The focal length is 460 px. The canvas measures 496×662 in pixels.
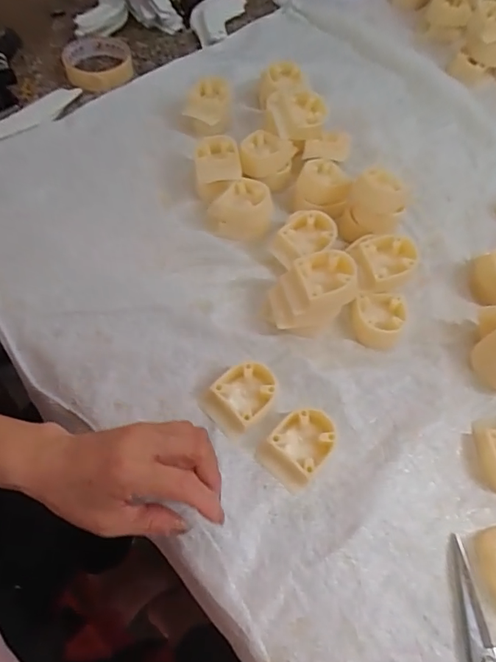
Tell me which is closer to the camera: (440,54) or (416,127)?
(416,127)

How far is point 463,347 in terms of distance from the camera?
0.418 m

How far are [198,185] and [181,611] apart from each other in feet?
2.132

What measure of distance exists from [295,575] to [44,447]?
194 mm

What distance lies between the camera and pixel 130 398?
0.380 meters

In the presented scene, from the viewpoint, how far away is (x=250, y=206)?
43.9 cm

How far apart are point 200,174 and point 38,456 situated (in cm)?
31.2

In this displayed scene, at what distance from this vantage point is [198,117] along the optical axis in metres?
0.530

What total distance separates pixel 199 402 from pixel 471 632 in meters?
0.249

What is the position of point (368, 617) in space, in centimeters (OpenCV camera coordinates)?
(8.2, 19.4, 31.0)

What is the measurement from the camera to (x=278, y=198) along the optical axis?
502 mm

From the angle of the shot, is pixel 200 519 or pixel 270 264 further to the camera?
pixel 270 264

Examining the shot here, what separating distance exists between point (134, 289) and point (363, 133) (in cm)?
35.8

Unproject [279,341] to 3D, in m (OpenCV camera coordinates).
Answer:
(0.029, 0.009, 0.412)

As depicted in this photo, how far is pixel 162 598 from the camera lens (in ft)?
2.417

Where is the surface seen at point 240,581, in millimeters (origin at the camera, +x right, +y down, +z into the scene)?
(-5, 176, 322)

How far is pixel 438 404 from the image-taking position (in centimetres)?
38.8

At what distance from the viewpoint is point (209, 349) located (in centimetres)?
40.5

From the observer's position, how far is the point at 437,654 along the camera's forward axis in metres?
0.303

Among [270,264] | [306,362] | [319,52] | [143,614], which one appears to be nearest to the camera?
[306,362]

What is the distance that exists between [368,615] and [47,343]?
32.8cm

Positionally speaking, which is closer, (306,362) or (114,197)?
(306,362)

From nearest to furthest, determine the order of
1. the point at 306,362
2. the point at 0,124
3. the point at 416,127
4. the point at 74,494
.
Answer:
the point at 74,494 < the point at 306,362 < the point at 0,124 < the point at 416,127
